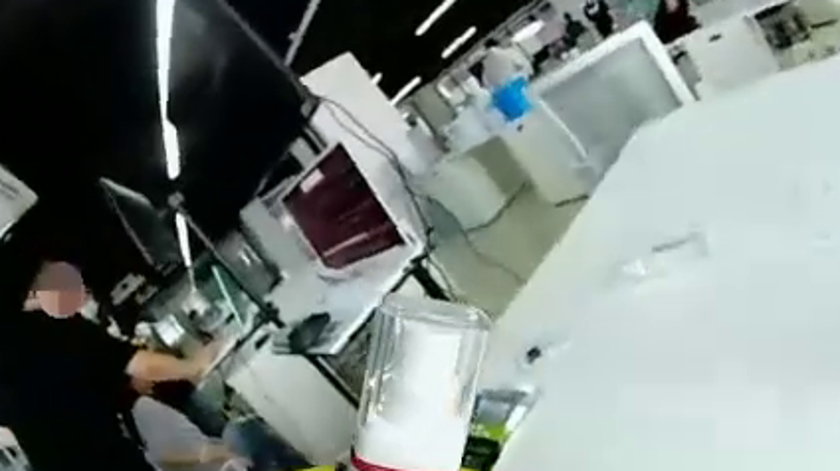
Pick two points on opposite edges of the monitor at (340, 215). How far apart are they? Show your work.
Physical span ≈ 21.2 cm
Opposite edges: (309, 169), (367, 256)
Span in the image = sqrt((367 - 309)^2 + (256 - 169)^2) = 105 px
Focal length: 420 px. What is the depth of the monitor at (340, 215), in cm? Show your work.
Distance = focal length * physical span / span in the image = 420 * 21.2 / 105 = 84.8 cm
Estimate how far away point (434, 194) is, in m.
4.01
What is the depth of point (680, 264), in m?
0.41
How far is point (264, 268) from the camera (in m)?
4.84
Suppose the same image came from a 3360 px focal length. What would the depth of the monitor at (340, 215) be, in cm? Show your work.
Distance = focal length * physical span / span in the image = 3360 * 21.2 / 105 = 678.4 cm
